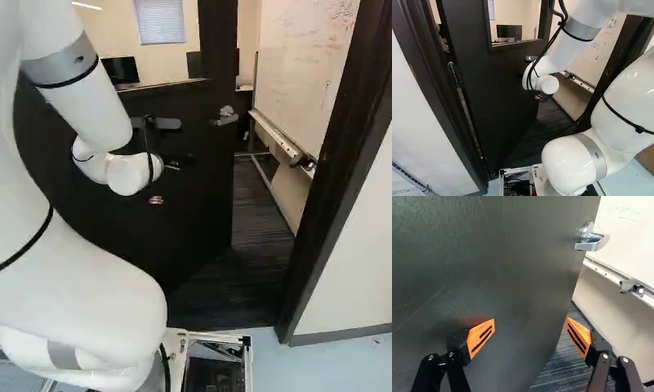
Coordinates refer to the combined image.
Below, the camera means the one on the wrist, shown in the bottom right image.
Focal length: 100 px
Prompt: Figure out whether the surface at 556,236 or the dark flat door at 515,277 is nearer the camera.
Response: The dark flat door at 515,277 is closest.

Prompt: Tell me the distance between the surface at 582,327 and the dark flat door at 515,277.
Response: They're about 13.9 cm apart.

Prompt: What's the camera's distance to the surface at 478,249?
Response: 12.0 cm or so.

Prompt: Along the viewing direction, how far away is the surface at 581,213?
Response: It's 25.2 cm away.

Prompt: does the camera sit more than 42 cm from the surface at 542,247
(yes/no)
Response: No.

